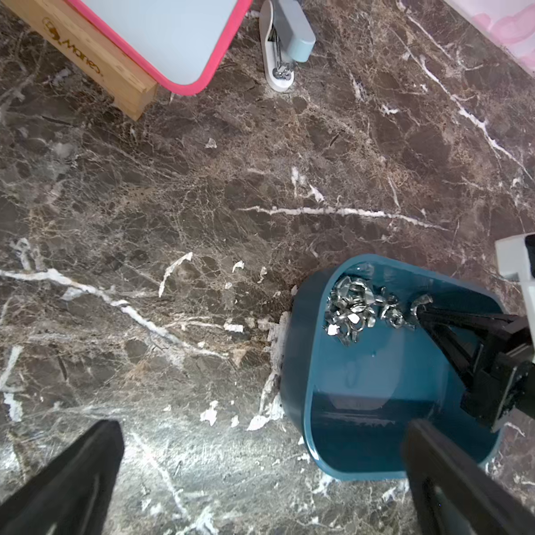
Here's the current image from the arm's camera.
From the camera's view, does the gripper sit left or right of the wing nuts at x=349, y=309? -> left
Hey, is the storage box at x=296, y=370 off to the left of your fingertips? -> no
